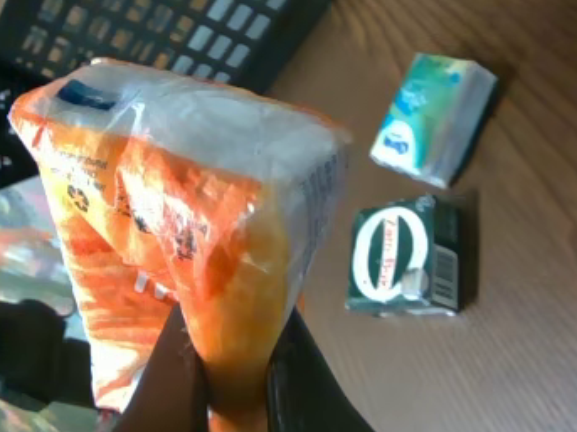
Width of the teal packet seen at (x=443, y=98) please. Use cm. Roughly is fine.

5

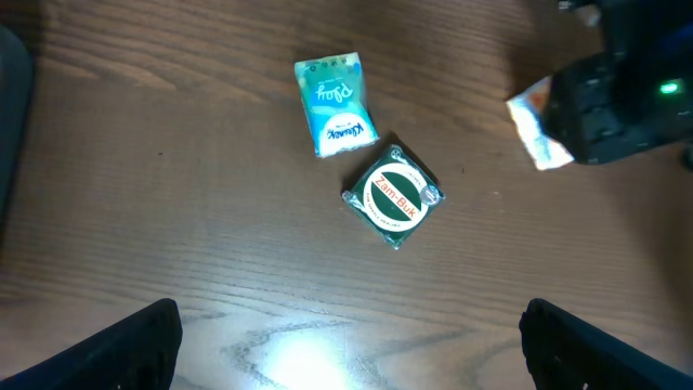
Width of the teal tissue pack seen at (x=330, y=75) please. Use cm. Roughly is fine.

5

